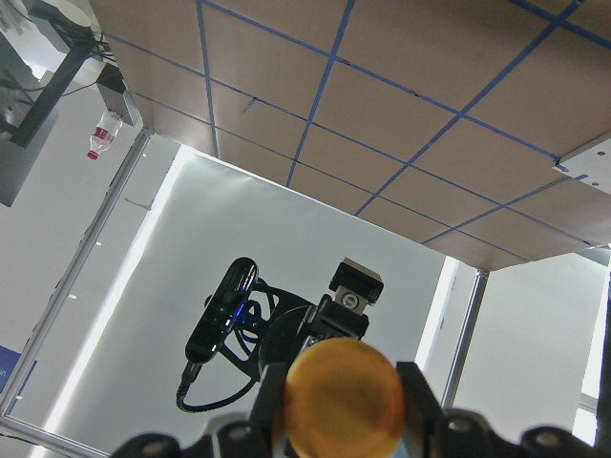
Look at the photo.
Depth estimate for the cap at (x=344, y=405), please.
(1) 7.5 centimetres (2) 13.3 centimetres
(2)
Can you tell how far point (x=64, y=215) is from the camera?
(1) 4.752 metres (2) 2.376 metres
(2)
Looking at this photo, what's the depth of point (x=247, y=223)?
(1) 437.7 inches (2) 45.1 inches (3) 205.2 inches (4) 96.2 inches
(4)
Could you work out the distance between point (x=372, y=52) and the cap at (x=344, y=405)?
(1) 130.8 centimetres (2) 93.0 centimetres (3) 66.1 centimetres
(3)
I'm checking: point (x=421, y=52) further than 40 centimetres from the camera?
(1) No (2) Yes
(2)
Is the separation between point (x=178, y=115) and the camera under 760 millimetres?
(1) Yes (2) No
(2)
